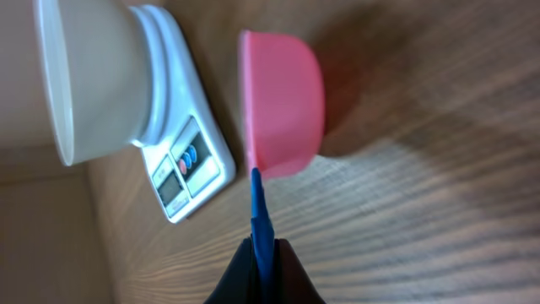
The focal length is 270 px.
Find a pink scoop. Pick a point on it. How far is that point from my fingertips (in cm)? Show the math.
Where the fingertips would meet: pixel (266, 252), depth ≈ 9.5 cm
Pink scoop: pixel (282, 80), depth ≈ 12.9 cm
Ahead = object depth - fingertip depth = 12.9 - 9.5 = 3.4 cm
Right of the fingertips ≈ 0.7 cm
Down from the fingertips ≈ -6.8 cm
Straight-line distance = sqrt(ahead^2 + right^2 + down^2) = sqrt(3.4^2 + 0.7^2 + (-6.8)^2) = 7.6 cm
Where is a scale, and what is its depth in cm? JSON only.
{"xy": [186, 154], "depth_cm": 24.7}
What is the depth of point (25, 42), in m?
0.551
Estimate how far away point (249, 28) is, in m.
0.192
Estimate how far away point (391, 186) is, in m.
0.130
